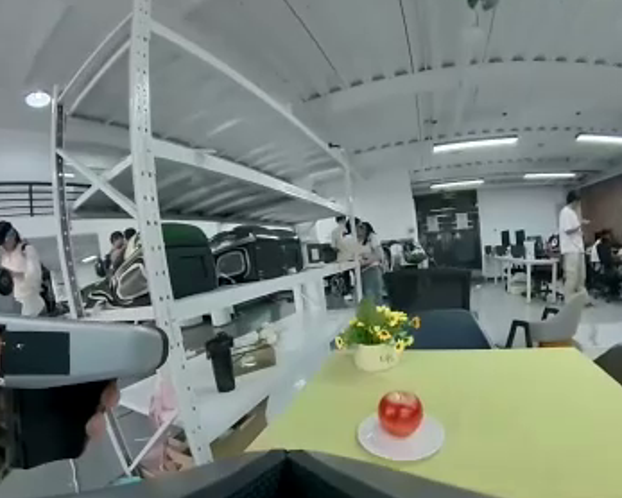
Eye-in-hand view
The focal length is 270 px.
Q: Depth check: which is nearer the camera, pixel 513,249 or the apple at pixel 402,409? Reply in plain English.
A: Closer: the apple at pixel 402,409
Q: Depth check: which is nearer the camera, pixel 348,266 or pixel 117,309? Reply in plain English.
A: Closer: pixel 117,309
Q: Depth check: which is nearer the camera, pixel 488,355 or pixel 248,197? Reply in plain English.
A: Closer: pixel 488,355
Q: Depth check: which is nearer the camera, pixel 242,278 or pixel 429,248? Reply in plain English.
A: Closer: pixel 242,278
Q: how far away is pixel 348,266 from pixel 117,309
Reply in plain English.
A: roughly 1.61 m
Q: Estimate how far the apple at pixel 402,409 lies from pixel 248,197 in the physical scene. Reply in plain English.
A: Close to 1.20 m.
